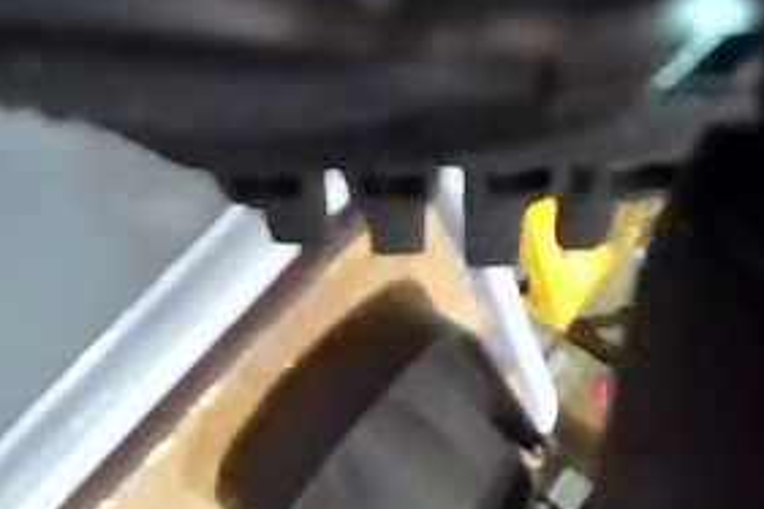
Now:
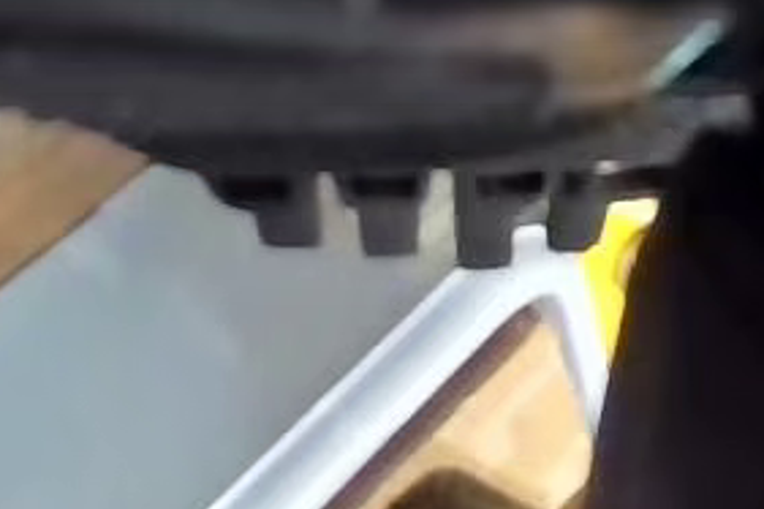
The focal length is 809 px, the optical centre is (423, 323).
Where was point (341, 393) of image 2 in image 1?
[182, 259]
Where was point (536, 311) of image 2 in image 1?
hidden
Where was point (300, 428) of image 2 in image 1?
[140, 299]
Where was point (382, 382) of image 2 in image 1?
[226, 245]
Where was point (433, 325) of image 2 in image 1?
hidden
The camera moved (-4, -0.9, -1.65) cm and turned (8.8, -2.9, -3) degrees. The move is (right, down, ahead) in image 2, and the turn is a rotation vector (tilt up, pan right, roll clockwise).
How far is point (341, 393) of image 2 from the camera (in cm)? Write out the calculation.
Same point in image 1: (182, 259)
Lens distortion: small
Without the rotation = (182, 259) rotated by (-8.8, 2.9, 3) degrees = (227, 372)
Disparity in x = 227 - 341 = -114 px
Pixels from centre = 227 - 423 = -196 px
Depth = (focal length * move right - pixels from centre * move ahead) / disparity = (809 * (-4) - (-196) * (-1.65)) / (-114) = (-3236 - 323.4) / (-114) = -3559.4 / (-114) = 31.2 cm
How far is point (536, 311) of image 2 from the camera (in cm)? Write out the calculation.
Same point in image 1: hidden, so can't triangulate
Estimated depth ≈ 34.3 cm
